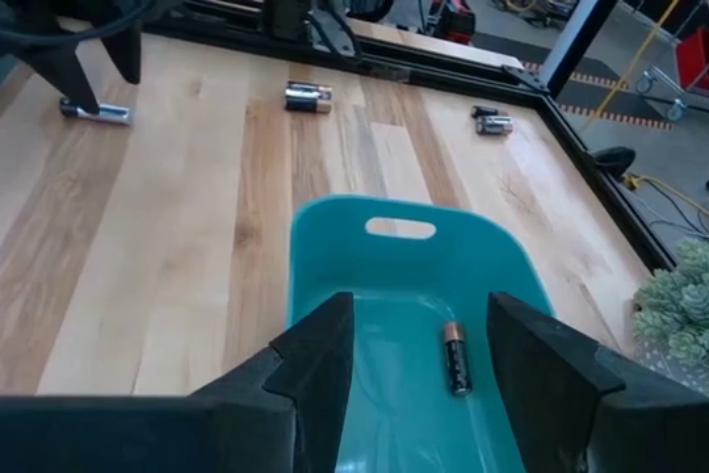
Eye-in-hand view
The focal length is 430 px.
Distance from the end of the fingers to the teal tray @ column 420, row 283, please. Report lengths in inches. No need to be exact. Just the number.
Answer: 8
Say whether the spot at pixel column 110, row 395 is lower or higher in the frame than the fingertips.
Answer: lower
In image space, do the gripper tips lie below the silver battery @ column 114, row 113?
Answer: yes
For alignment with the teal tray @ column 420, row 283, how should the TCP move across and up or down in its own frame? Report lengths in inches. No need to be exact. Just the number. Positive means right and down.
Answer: (1, 3)
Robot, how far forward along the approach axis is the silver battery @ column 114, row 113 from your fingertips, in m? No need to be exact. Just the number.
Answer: 0.27
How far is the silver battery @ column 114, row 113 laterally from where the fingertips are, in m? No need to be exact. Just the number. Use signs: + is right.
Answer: -0.23
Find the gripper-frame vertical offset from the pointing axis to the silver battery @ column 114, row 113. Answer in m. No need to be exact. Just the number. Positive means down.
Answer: -0.03
